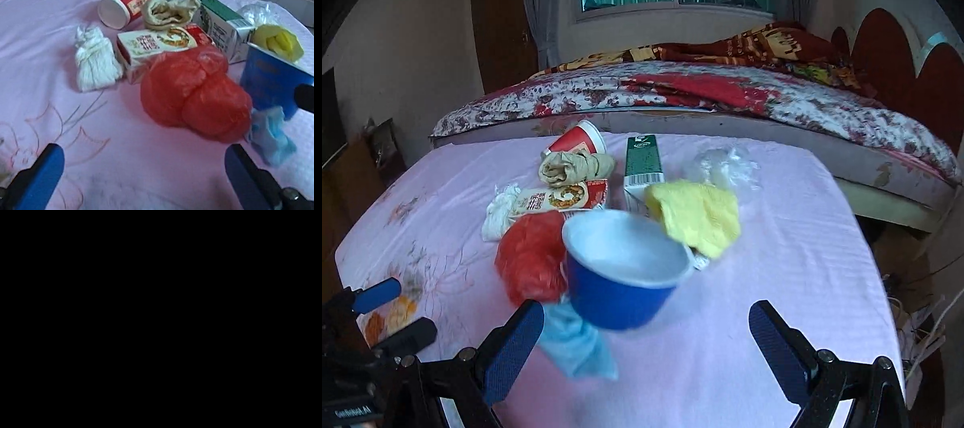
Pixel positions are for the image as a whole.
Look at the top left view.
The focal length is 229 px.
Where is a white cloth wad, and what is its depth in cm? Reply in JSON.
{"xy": [95, 63], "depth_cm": 22.9}
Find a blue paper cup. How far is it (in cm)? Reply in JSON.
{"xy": [272, 80], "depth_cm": 17.6}
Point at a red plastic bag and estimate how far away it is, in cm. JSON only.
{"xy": [194, 95], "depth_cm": 18.1}
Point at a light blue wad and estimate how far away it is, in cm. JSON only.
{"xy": [274, 137], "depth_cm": 15.8}
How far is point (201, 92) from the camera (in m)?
0.180
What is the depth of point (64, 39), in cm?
30.5
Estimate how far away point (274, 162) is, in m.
0.168
